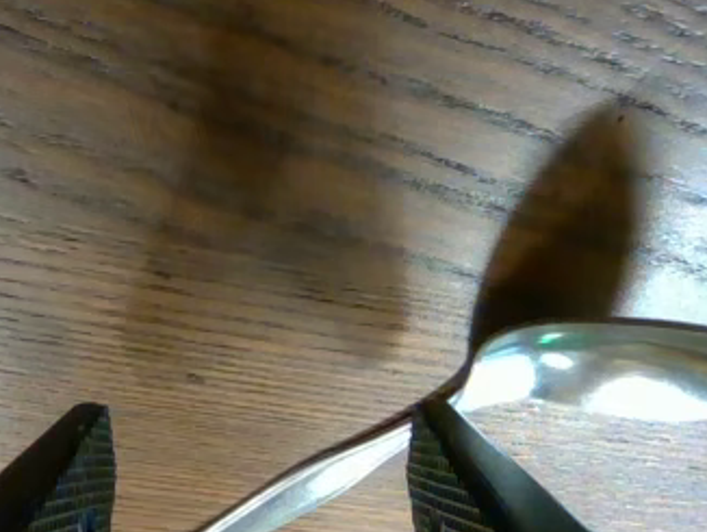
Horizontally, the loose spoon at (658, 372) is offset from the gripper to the right.
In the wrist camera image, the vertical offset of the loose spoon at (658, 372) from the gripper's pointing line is 0.3 cm up.
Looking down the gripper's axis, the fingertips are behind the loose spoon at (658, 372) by 0.9 cm.
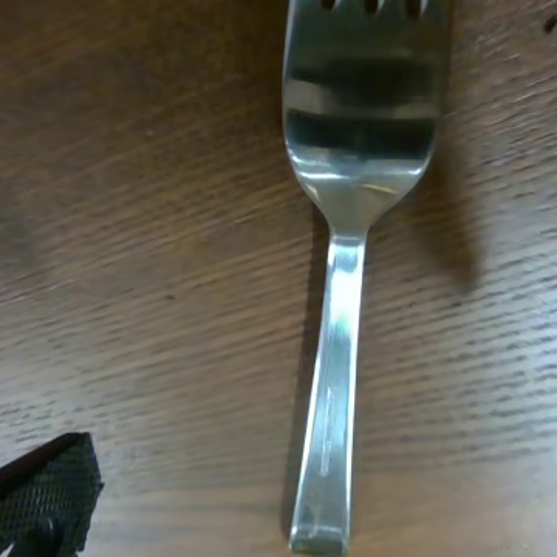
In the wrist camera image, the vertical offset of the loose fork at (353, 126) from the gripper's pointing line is 5.9 cm up.
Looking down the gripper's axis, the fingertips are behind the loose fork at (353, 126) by 1.6 cm.
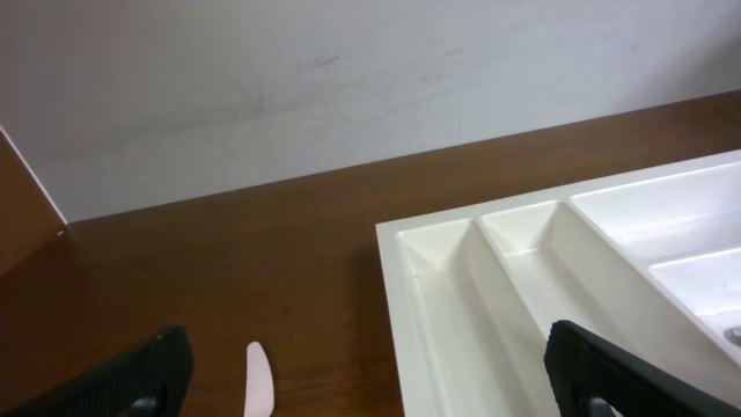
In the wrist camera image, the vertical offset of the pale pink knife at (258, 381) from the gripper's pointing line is 17.7 cm down.
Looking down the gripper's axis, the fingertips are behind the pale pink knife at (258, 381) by 13.2 cm.
